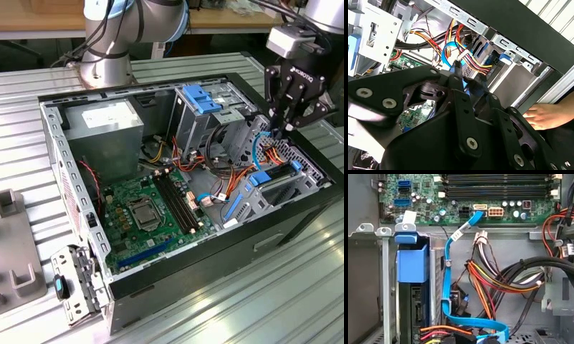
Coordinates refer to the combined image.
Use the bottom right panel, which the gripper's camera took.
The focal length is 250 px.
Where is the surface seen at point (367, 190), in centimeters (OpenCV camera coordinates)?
(-12.0, -8.7, 31.1)

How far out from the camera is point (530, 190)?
327mm

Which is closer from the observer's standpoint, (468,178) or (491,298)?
(491,298)

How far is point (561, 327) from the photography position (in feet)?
1.109

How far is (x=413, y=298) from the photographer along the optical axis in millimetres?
208

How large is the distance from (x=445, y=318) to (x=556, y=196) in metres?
0.212

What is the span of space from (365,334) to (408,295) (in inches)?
5.22

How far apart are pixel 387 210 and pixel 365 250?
0.068 meters

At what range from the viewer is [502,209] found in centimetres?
32.5

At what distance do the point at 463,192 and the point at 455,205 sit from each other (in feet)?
0.066

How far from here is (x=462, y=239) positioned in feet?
1.150

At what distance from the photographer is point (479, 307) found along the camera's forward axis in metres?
0.358

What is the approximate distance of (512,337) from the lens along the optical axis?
0.340 meters

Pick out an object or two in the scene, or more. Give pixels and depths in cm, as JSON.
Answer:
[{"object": "disk", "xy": [411, 300], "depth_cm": 20.8}]

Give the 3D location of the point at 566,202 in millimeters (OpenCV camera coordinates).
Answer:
(140, -76, 335)

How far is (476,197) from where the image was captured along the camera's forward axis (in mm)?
331

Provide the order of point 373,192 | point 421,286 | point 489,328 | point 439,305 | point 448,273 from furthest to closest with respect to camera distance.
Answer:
point 373,192 > point 448,273 > point 439,305 > point 489,328 > point 421,286

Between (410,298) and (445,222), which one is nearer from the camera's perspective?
(410,298)
